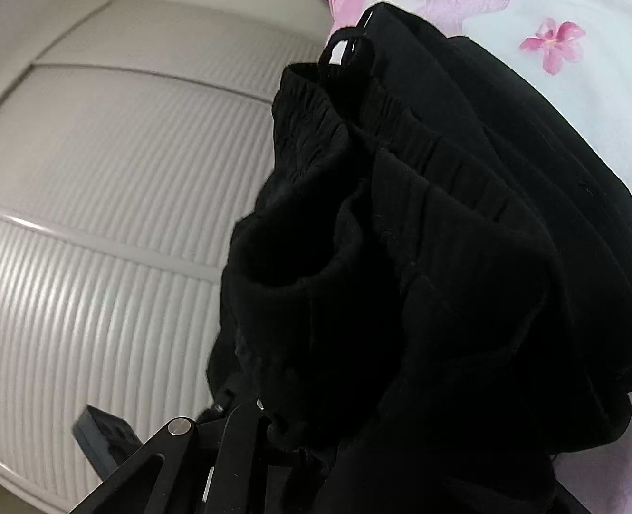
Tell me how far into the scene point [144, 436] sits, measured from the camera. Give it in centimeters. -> Looks like 65.1 cm.
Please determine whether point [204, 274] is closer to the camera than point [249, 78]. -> yes
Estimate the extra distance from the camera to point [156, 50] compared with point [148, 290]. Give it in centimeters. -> Point [156, 50] sits 37.7 cm further back.
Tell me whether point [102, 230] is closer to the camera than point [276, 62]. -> yes
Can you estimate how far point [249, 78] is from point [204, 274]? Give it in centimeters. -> They're about 112.8 cm apart.
